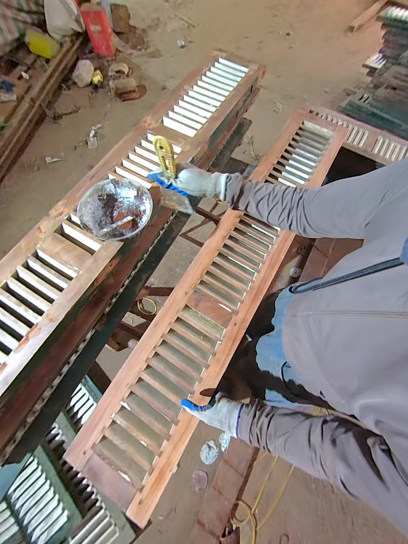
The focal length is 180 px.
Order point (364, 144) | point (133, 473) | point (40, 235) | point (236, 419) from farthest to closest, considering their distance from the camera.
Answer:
point (364, 144) > point (40, 235) > point (133, 473) > point (236, 419)

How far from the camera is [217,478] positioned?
98.3 cm

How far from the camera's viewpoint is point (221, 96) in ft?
2.517

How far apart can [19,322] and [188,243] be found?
42.80 inches

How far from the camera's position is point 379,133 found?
4.296 feet

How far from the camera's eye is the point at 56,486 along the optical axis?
2.995 feet

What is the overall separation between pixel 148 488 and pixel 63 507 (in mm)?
931

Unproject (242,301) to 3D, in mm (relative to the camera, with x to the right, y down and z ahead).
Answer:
(132, 101, 612)

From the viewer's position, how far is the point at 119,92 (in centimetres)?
192.7

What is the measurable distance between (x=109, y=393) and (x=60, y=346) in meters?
0.220

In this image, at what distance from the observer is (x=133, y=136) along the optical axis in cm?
69.7

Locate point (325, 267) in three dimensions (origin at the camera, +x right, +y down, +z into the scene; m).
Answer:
(0.936, -0.036, 1.364)

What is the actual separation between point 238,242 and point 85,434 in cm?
75.9

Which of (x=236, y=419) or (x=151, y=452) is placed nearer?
(x=236, y=419)

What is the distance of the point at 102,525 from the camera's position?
900 millimetres

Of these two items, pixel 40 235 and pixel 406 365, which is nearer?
pixel 406 365

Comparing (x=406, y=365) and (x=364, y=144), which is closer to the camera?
(x=406, y=365)

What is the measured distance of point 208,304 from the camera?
0.604 meters

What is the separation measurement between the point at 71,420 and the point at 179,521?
797mm

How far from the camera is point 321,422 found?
32.7 cm

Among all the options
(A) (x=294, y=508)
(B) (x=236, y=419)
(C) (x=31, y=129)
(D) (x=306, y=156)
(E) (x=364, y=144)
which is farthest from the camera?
(C) (x=31, y=129)

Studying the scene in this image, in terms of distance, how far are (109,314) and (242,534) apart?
1435 mm

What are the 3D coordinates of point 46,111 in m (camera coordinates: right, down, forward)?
(-1.611, -1.639, 1.816)
